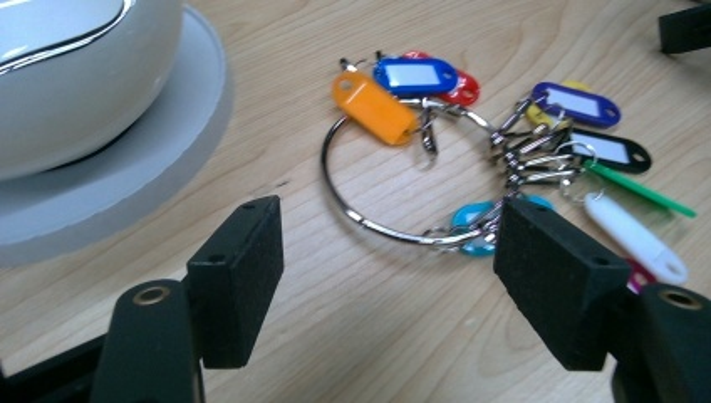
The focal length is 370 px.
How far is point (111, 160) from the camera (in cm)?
14.9
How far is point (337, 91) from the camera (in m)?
0.181
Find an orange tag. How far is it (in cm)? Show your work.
Position in the image: (366, 103)
Endpoints: (335, 79), (411, 135)
Size in pixels = √((411 − 335)² + (135 − 79)²) = 94 px
True size ≈ 4.7 cm
Depth = focal length × true size ÷ size in pixels = 370 × 4.7 ÷ 94 = 18.5 cm
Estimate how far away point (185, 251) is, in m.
0.145
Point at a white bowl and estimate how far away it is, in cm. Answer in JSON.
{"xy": [88, 49], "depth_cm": 10.1}
